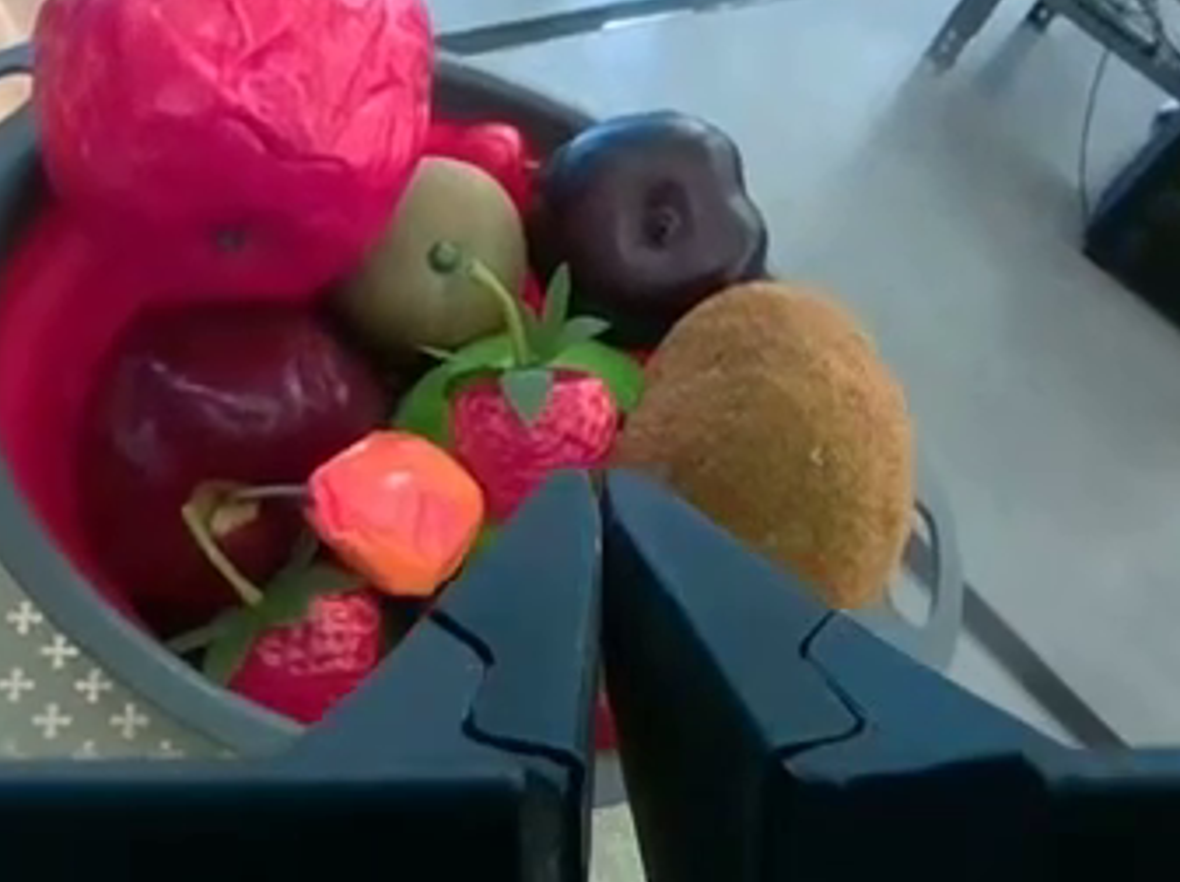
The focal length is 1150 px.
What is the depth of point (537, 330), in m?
0.227
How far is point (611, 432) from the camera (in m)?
0.218
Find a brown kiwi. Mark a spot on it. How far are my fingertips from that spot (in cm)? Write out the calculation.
Where the fingertips would meet: pixel (623, 529), depth ≈ 10.9 cm
Brown kiwi: pixel (772, 428), depth ≈ 20.5 cm
Ahead = object depth - fingertip depth = 20.5 - 10.9 = 9.6 cm
Right of the fingertips ≈ 3.6 cm
Down from the fingertips ≈ -0.2 cm
Straight-line distance = √(ahead² + right² + down²) = √(9.6² + 3.6² + (-0.2)²) = 10.3 cm
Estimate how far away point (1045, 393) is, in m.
2.165
